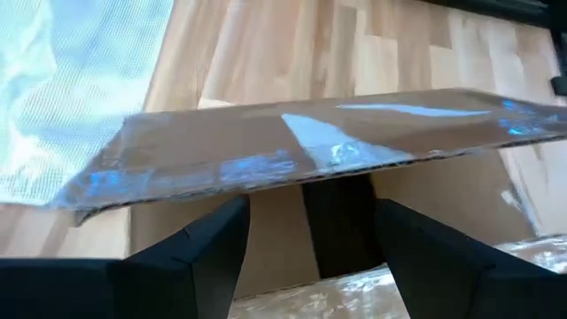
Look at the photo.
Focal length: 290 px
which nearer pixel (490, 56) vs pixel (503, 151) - Pixel (503, 151).
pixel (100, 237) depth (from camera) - 0.239 metres.
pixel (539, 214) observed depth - 0.302 metres.
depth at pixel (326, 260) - 0.253 metres.
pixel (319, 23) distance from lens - 0.360 metres.
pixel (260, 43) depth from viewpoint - 0.336 metres.
